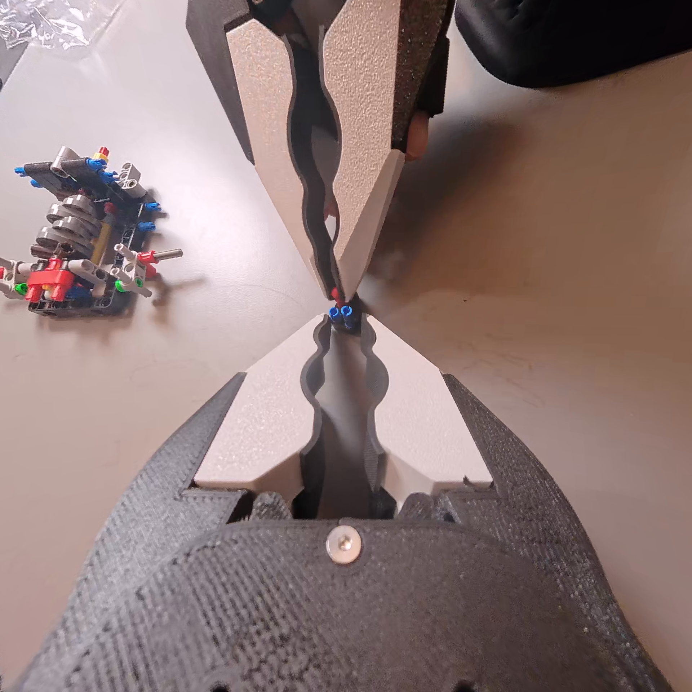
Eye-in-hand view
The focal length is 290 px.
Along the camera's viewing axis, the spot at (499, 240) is 161 millimetres out.
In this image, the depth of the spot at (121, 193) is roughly 184 millimetres.
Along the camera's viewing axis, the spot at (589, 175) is 165 millimetres out.
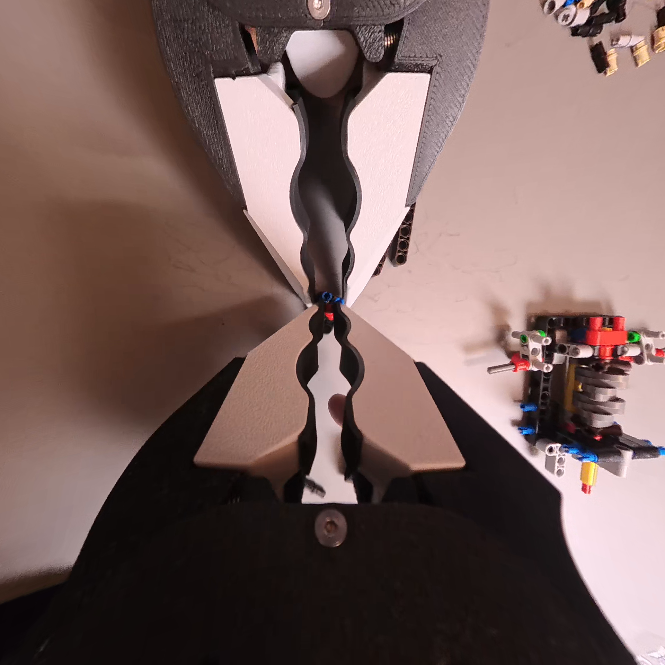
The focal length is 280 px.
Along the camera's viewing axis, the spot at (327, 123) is 159 millimetres out.
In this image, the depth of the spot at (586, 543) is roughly 206 millimetres.
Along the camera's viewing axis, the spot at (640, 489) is 208 millimetres out.
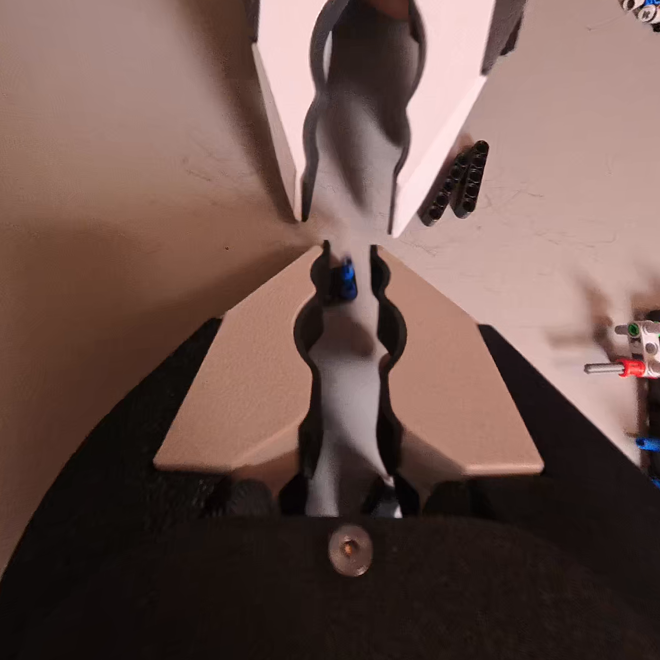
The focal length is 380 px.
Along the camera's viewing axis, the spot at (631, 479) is 62 millimetres out.
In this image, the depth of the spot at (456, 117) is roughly 119 millimetres.
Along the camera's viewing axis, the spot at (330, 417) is 162 millimetres out.
